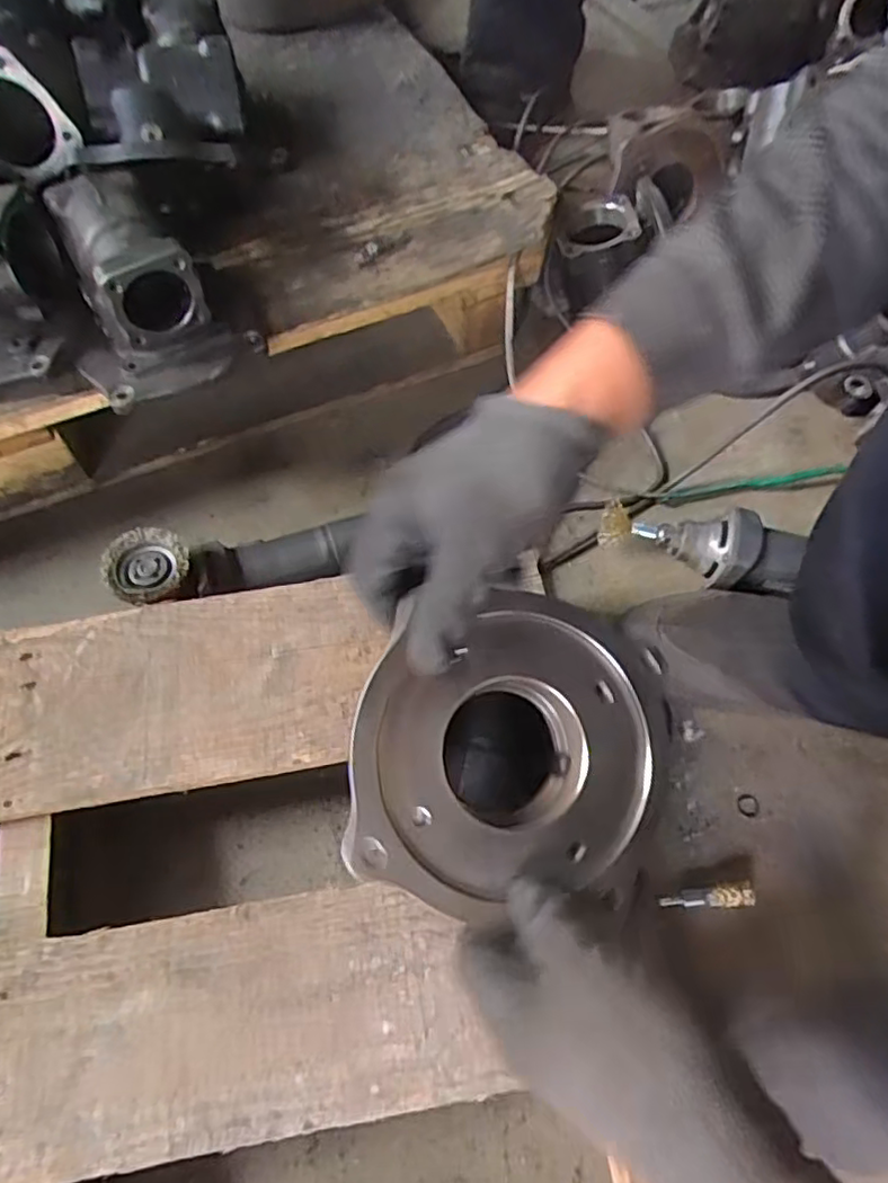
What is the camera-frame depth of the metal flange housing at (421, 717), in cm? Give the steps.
Edges: (497, 591), (497, 924)
True span parallel to the image plane ≈ 17.0 cm
Apparent span = 924 - 591 = 333 px
Focal length ≈ 700 px
Distance from the camera = focal length * true span / apparent span = 700 * 17.0 / 333 = 35.7 cm
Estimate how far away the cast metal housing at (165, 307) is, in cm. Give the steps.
Edges: (45, 189), (204, 384)
True span parallel to the image plane ≈ 20.4 cm
Apparent span = sqrt((204 - 45)^2 + (384 - 189)^2) = 252 px
Distance from the camera = focal length * true span / apparent span = 700 * 20.4 / 252 = 56.7 cm
